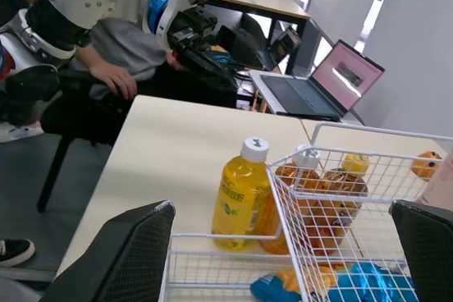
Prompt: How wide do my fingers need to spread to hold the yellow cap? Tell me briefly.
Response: About 2.9 cm across.

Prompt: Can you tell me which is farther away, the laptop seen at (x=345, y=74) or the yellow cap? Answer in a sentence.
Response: It would be the laptop.

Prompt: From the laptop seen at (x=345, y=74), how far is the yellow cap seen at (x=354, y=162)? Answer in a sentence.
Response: The distance is about 93.5 cm.

